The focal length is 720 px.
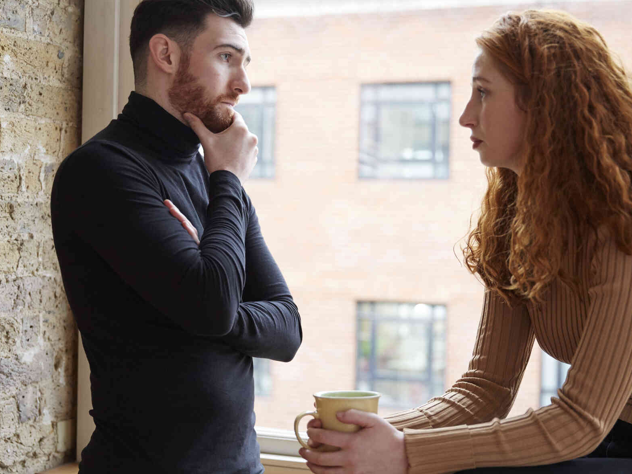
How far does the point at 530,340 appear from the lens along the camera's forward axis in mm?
1425

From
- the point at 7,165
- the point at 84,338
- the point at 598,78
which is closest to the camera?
the point at 598,78

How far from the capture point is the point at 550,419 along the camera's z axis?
3.61 feet

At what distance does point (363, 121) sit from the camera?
9396mm

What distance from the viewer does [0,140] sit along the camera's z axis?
1.81 m

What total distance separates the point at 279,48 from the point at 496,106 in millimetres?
8467

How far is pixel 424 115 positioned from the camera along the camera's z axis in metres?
9.30

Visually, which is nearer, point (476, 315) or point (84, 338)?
point (84, 338)

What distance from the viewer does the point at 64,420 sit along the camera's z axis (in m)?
2.05

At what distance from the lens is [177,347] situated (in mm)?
1324

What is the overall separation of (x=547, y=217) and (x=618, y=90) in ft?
0.78

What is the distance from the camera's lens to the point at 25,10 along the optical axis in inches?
73.9

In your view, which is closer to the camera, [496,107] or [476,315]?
[496,107]

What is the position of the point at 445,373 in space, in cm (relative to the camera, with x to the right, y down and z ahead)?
(160, 168, 897)

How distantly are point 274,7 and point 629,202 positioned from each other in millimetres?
6157

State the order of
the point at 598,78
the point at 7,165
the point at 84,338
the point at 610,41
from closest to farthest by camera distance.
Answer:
the point at 598,78 → the point at 84,338 → the point at 7,165 → the point at 610,41

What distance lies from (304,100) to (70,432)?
25.3 ft

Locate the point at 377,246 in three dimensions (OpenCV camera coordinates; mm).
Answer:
(806, 117, 9437)

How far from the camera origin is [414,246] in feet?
30.3

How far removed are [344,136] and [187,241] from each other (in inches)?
326

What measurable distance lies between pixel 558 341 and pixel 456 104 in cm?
813

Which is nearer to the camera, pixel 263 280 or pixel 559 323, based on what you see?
pixel 559 323

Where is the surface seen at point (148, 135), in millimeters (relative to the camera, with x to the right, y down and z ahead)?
(-334, -203, 1444)
